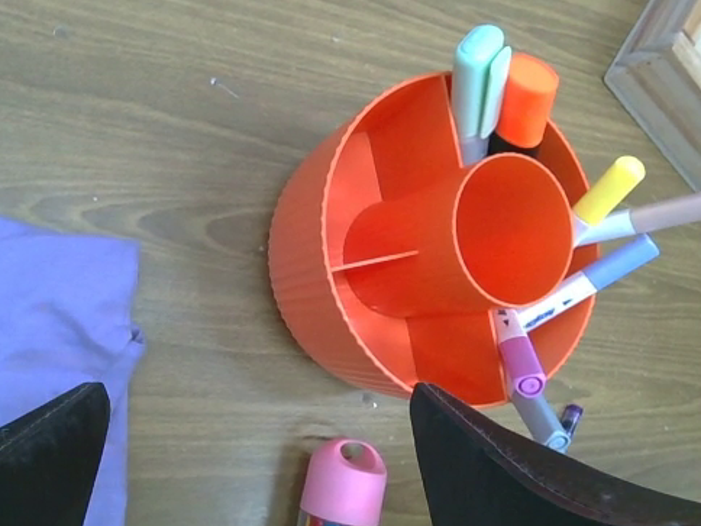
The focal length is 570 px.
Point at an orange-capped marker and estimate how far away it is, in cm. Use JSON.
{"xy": [530, 90], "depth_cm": 23.2}
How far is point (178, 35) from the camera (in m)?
0.30
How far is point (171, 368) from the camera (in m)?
0.30
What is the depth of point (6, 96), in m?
0.27
